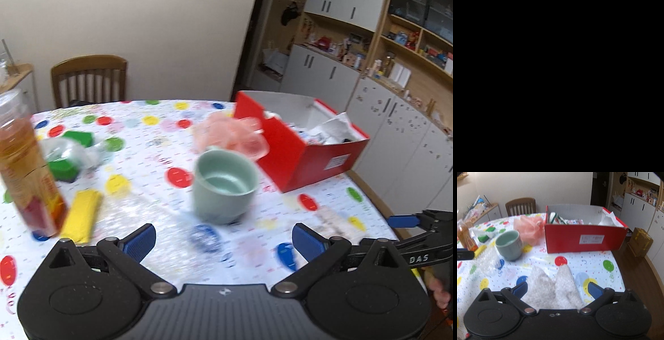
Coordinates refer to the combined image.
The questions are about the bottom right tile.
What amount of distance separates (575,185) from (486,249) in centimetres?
119.9

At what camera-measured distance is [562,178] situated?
86.0 cm

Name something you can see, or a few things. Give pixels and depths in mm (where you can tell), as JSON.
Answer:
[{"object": "cardboard box", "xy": [640, 242]}, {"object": "wooden chair", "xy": [522, 205], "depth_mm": 1088}, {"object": "red box", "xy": [585, 238], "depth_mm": 276}, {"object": "white fluffy cloth", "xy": [552, 288], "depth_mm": 209}, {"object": "pink mesh sponge", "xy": [529, 229]}, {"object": "cup", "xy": [508, 245], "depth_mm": 247}]

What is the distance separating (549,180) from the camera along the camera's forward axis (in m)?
0.873

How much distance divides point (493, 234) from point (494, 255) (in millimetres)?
171

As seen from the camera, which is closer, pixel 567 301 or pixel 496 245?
pixel 567 301

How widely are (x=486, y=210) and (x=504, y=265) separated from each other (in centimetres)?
108.6

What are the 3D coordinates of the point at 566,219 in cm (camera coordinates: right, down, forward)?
(3.8, -19.6, 43.6)

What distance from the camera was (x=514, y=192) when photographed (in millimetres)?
934

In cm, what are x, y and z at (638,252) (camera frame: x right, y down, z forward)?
(140.9, -12.7, 124.9)

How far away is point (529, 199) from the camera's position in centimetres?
97.5

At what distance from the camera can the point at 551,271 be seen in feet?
0.892

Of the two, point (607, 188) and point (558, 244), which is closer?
point (558, 244)

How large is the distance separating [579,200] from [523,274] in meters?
1.240

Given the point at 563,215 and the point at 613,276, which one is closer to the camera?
the point at 613,276

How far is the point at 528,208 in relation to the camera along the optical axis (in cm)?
110.1

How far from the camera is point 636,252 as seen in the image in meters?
1.300

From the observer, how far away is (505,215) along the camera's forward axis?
1.165 m
